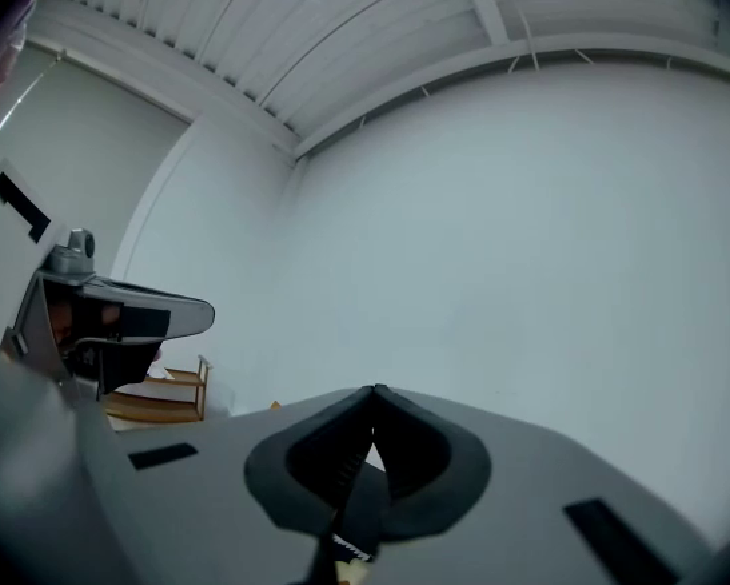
Which is nearer to us in this shot, the spot at (252, 237) or the spot at (435, 321)? the spot at (435, 321)
In this image, is the spot at (406, 381) over 40 centimeters away from the camera? yes
Report the depth value at the spot at (239, 334). 135.1 centimeters
